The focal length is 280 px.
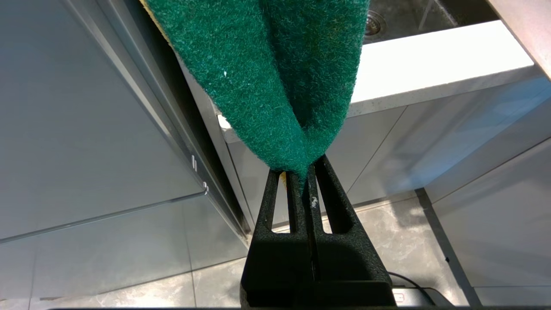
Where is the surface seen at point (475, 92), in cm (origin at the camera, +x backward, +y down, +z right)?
(-49.5, -11.8, 35.3)

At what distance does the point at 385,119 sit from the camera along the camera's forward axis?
1.658 feet

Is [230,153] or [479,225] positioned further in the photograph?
[479,225]

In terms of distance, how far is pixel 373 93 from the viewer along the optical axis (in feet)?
1.353

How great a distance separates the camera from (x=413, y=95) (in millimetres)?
433

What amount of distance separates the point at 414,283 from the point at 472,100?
0.775 m

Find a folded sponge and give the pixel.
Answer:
(267,72)

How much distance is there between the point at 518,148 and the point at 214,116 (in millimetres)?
744

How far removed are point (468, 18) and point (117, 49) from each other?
0.866m

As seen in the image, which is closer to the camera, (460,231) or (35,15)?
(35,15)

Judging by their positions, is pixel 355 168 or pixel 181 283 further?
pixel 181 283

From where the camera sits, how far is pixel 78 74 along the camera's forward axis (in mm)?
191

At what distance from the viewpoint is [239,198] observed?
66.1cm

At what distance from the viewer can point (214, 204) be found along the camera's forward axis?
480mm

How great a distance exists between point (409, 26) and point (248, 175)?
62.9 cm

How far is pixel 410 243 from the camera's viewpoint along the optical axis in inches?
43.30

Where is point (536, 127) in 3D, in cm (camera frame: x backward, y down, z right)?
(-63.1, -7.1, 58.7)

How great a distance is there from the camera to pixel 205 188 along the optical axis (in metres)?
0.415
